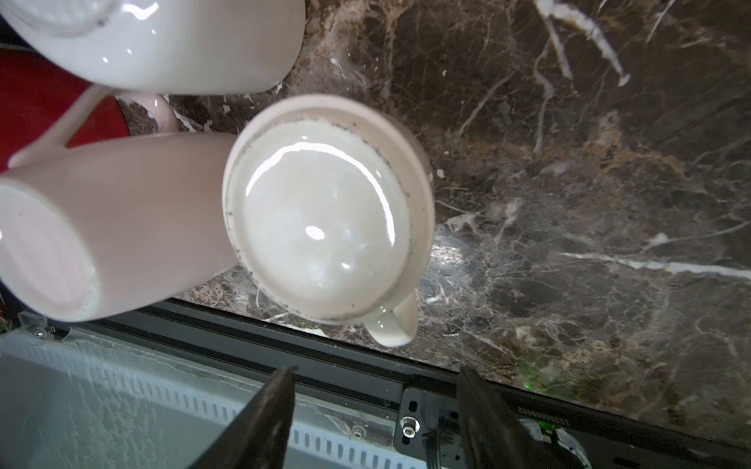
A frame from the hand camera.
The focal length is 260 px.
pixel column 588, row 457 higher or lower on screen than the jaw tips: Lower
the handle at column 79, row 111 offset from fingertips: Left: 13.1cm, up: 8.0cm and forward: 6.8cm
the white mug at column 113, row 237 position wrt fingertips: Left: 9.4cm, up: 4.3cm and forward: 2.4cm
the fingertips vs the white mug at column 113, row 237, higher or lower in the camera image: Lower
